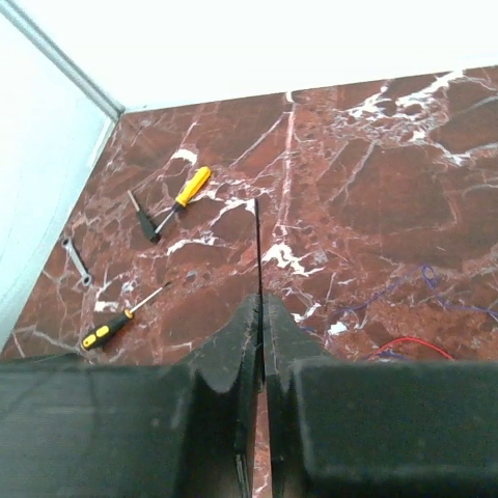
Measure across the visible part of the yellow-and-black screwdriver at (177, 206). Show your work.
True span ≈ 13.4 cm
Edge pixels: (157, 233), (208, 167)
Apparent span = √((208 − 157)² + (233 − 167)²) = 83 px
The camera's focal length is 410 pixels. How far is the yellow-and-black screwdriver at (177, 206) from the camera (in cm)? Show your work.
Depth = focal length × true span / apparent span = 410 × 13.4 / 83 = 66.2 cm
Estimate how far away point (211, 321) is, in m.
0.534
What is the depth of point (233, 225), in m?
0.588
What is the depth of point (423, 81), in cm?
55.4
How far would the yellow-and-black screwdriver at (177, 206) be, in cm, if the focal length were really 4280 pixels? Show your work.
Depth = focal length × true span / apparent span = 4280 × 13.4 / 83 = 691.0 cm
